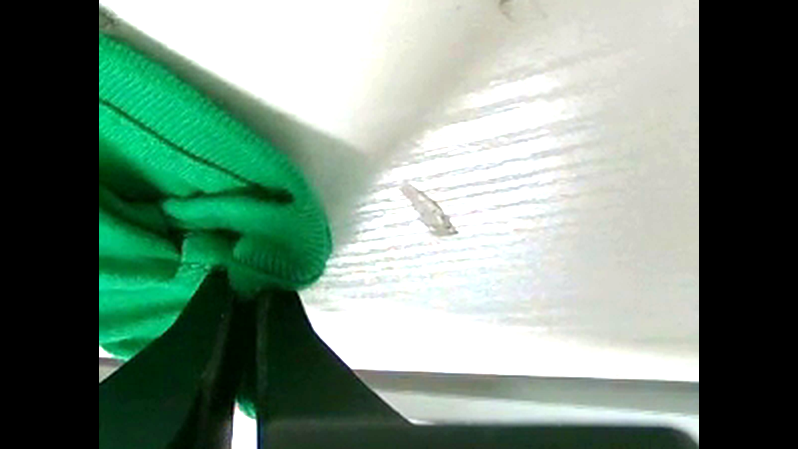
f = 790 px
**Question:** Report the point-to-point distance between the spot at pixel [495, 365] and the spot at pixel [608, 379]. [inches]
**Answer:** 0.8 inches

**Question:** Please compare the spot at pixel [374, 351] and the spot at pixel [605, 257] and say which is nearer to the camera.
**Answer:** the spot at pixel [605, 257]

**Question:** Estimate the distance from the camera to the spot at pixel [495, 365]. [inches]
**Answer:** 6.3 inches

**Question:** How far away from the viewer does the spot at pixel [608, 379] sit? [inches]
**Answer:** 6.0 inches

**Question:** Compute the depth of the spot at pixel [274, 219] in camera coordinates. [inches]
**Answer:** 4.5 inches

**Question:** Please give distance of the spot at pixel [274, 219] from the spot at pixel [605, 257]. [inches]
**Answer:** 1.8 inches

